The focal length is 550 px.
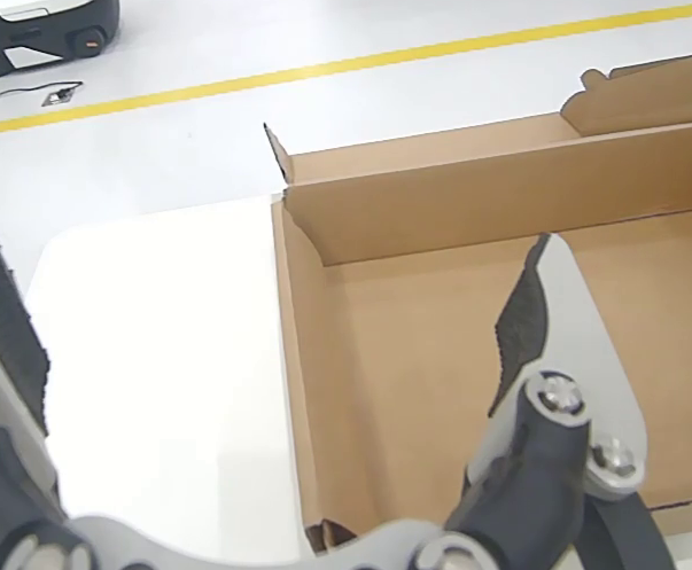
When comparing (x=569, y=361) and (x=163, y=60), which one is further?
(x=163, y=60)

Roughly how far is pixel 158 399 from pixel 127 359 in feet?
0.139

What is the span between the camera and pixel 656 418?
1.064 ft

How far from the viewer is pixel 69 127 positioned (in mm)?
1842

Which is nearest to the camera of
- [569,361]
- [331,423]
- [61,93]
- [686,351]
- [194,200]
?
[569,361]

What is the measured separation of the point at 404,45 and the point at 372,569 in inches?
87.05

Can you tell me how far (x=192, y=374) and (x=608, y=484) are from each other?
318mm

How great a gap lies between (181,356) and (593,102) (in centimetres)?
47.2

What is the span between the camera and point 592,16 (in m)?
2.087

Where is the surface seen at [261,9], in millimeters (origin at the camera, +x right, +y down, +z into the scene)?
(-375, -1270, 2382)

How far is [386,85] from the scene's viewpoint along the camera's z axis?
188.1cm

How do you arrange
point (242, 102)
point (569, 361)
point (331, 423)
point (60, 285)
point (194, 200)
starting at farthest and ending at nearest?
1. point (242, 102)
2. point (194, 200)
3. point (60, 285)
4. point (331, 423)
5. point (569, 361)

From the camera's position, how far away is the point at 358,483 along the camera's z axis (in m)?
0.283

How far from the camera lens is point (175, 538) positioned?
0.304 metres

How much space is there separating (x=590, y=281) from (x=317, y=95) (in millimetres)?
1631

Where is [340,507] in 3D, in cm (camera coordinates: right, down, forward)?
(-0.3, 9.5, 25.0)

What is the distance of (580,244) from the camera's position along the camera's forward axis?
1.357 feet

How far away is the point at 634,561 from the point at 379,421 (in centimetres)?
25.1

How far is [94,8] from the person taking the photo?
208.7cm

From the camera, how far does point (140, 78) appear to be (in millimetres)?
2060

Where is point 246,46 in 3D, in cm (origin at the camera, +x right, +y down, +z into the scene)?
(-40.1, -98.8, 215.5)

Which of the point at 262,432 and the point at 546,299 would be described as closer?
the point at 546,299

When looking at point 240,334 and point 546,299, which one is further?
point 240,334
